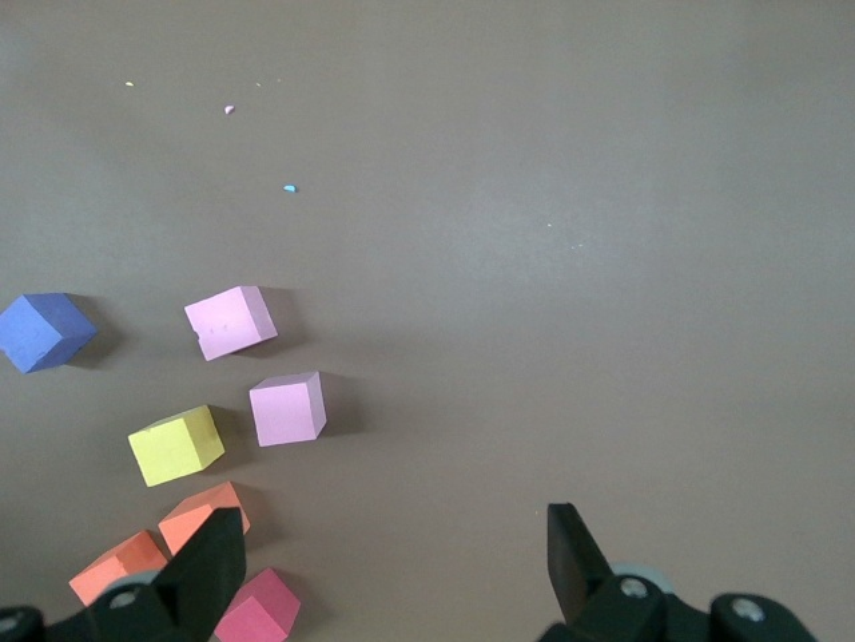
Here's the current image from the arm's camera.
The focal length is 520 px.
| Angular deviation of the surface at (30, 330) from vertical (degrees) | 89 |
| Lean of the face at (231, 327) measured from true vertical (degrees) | 89 |
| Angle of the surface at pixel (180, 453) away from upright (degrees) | 89 |
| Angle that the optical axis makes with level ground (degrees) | 85 |
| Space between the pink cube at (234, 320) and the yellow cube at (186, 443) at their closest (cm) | 6.5 |
